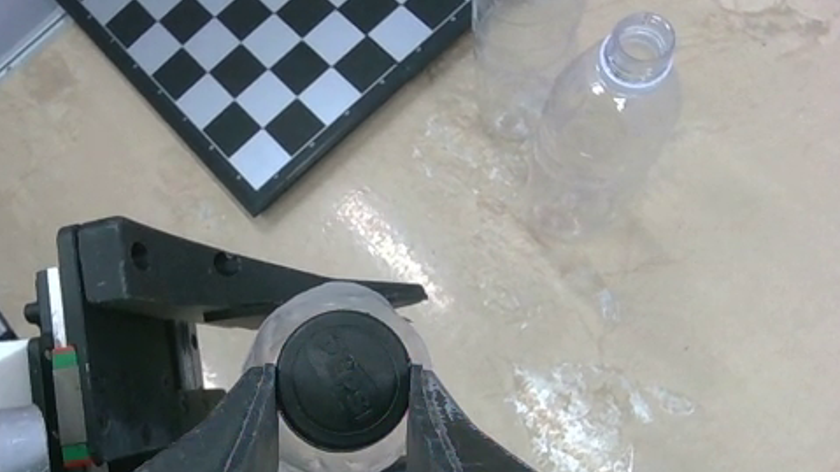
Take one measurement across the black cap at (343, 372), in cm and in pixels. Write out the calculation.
Real size ≈ 2.9 cm
Edge pixels: (343, 311), (343, 450)
Size in pixels = 450 - 311 = 139 px
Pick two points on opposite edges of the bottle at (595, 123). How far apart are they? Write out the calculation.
Real size ≈ 6.4 cm
Edge pixels: (549, 98), (657, 156)
Size in pixels = √((657 - 549)² + (156 - 98)²) = 123 px
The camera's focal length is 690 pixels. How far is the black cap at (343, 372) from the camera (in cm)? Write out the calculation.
Depth = focal length × real size / size in pixels = 690 × 2.9 / 139 = 14.4 cm
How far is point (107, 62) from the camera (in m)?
0.587
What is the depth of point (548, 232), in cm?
48.6
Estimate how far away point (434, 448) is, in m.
0.100
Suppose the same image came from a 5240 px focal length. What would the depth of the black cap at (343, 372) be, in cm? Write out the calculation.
Depth = focal length × real size / size in pixels = 5240 × 2.9 / 139 = 109.3 cm
